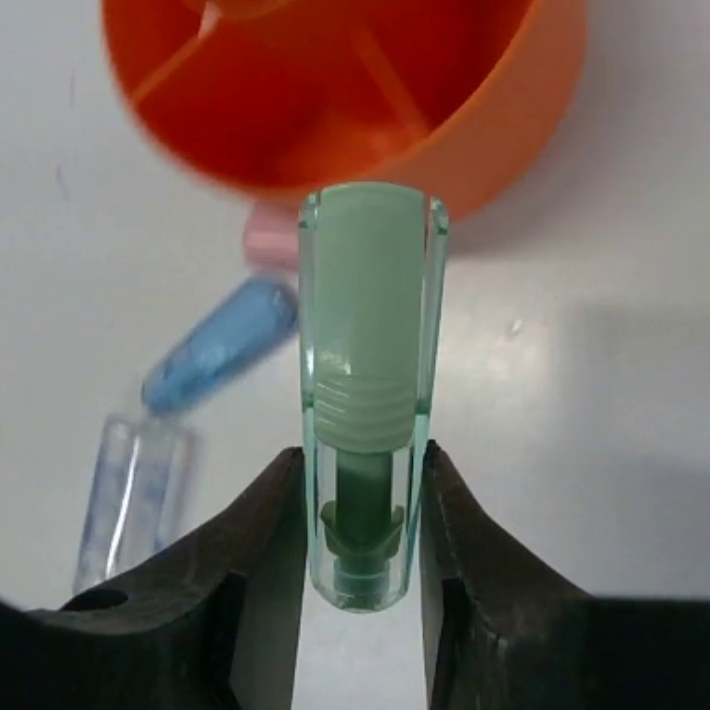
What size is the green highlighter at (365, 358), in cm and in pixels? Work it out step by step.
Real span ≈ 8.2 cm
Endpoints: (350, 608), (376, 184)
Apparent span = √((376 - 350)² + (608 - 184)²) = 425 px
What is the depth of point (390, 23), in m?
0.21
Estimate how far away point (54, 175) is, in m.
0.36
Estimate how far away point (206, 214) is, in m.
0.33
